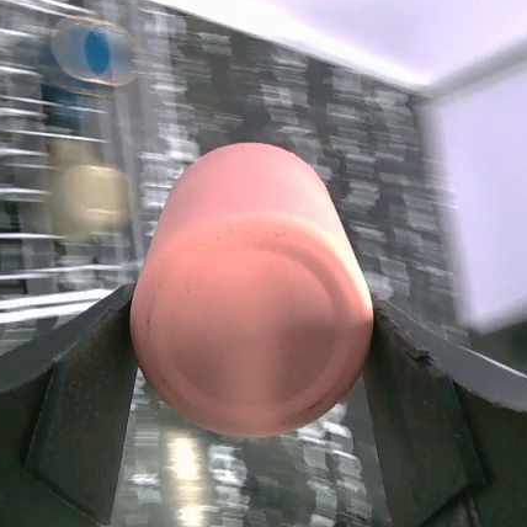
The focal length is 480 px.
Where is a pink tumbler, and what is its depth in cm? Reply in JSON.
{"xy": [251, 314], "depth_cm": 11.3}
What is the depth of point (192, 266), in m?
0.109
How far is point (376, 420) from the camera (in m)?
0.119
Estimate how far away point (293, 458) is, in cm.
55.6
